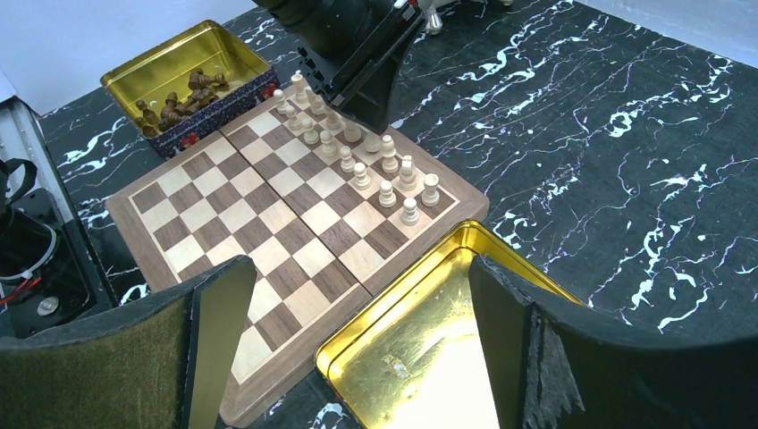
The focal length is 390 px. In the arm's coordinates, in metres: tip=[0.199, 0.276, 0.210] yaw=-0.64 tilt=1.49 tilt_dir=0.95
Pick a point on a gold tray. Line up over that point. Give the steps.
Gold tray: at (401, 359)
Spot straight below the gripper: (399, 379)
Error right in the image ≈ 0.003 m
Error up in the image ≈ 0.015 m
Image right, in the arm's axes = (cos(yaw), sin(yaw)) = (cos(-0.64), sin(-0.64)) = (0.802, -0.597)
Image up, in the arm's axes = (-sin(yaw), cos(yaw)) = (0.597, 0.802)
Move = error right × image right + error up × image up = 0.003 × (0.802, -0.597) + 0.015 × (0.597, 0.802) = (0.011, 0.010) m
New position = tip + move = (0.199, 0.276) + (0.011, 0.010) = (0.210, 0.286) m
Distance to move = √(0.011² + 0.010²) = 0.015 m
Already lined up (within 0.02 m)? 0.015 < 0.02, so yes
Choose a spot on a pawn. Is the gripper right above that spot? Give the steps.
Pawn: at (346, 154)
Spot straight below the gripper: (399, 379)
Error right in the image ≈ -0.040 m
Error up in the image ≈ 0.200 m
Image right, in the arm's axes = (cos(yaw), sin(yaw)) = (cos(-0.64), sin(-0.64)) = (0.802, -0.597)
Image up, in the arm's axes = (-sin(yaw), cos(yaw)) = (0.597, 0.802)
Move = error right × image right + error up × image up = -0.040 × (0.802, -0.597) + 0.200 × (0.597, 0.802) = (0.087, 0.184) m
New position = tip + move = (0.199, 0.276) + (0.087, 0.184) = (0.286, 0.460) m
Distance to move = √(0.087² + 0.184²) = 0.204 m
Lined up (within 0.02 m)? 0.204 ≥ 0.02, so no
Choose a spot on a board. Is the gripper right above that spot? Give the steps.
Board: at (248, 196)
Spot straight below the gripper: (399, 379)
Error right in the image ≈ -0.144 m
Error up in the image ≈ 0.175 m
Image right, in the arm's axes = (cos(yaw), sin(yaw)) = (cos(-0.64), sin(-0.64)) = (0.802, -0.597)
Image up, in the arm's axes = (-sin(yaw), cos(yaw)) = (0.597, 0.802)
Move = error right × image right + error up × image up = -0.144 × (0.802, -0.597) + 0.175 × (0.597, 0.802) = (-0.011, 0.226) m
New position = tip + move = (0.199, 0.276) + (-0.011, 0.226) = (0.188, 0.502) m
Distance to move = √((-0.011)² + 0.226²) = 0.226 m
Lined up (within 0.02 m)? 0.226 ≥ 0.02, so no
